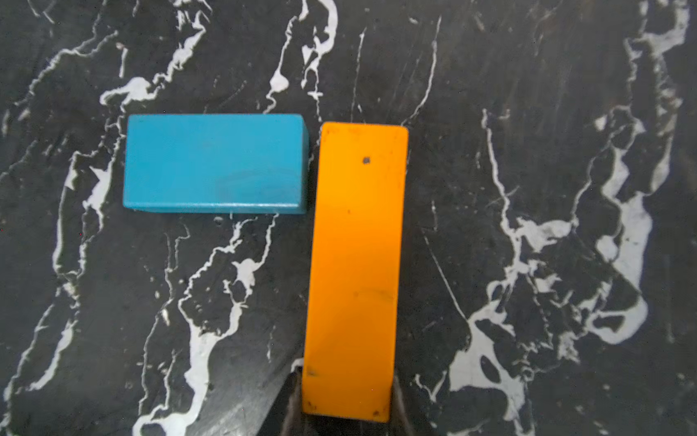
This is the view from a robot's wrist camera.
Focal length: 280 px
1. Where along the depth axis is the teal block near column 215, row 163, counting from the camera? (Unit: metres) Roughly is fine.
Estimated at 0.09 metres.
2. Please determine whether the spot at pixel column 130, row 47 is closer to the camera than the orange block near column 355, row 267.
No
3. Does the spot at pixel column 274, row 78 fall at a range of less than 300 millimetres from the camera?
Yes
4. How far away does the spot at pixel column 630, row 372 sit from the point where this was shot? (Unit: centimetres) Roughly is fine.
Around 9 centimetres.
